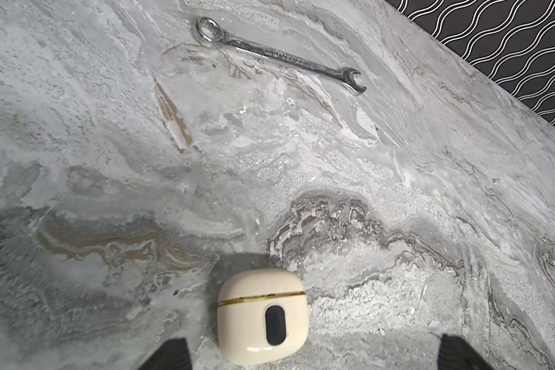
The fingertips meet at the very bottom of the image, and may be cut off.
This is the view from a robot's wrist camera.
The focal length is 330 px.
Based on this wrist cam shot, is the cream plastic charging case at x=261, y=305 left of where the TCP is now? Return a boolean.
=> true
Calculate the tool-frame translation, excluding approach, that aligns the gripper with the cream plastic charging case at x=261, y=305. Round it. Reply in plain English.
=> The alignment correction needed for the cream plastic charging case at x=261, y=305 in the tool frame is 3 centimeters to the left and 6 centimeters down.
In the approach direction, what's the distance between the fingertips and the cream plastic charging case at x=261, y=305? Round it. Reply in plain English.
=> The forward distance from the fingertips along the gripper's pointing direction to the cream plastic charging case at x=261, y=305 is 7 centimeters.
